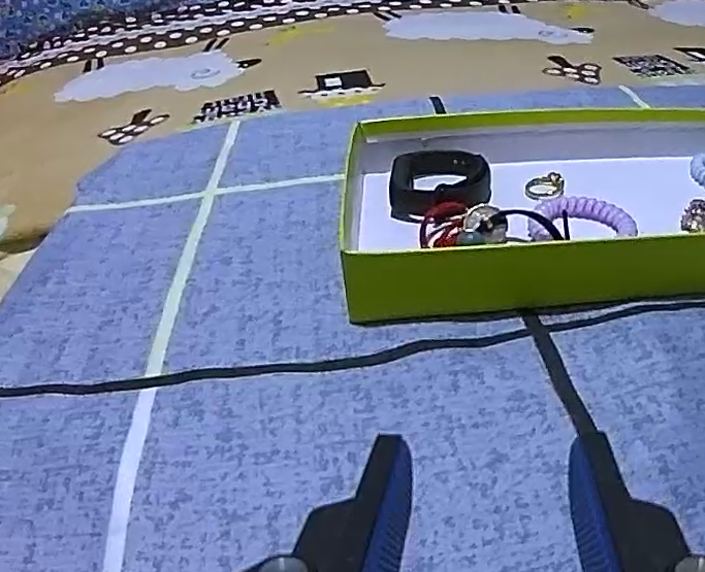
the point at (x=655, y=180) rearward offset from the point at (x=583, y=286):
3.6 inches
farther item, the point at (x=589, y=248) vs the point at (x=253, y=31):
the point at (x=253, y=31)
the shallow lime-green tray located at (x=620, y=282) depth:
9.6 inches
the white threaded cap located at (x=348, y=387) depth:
not found
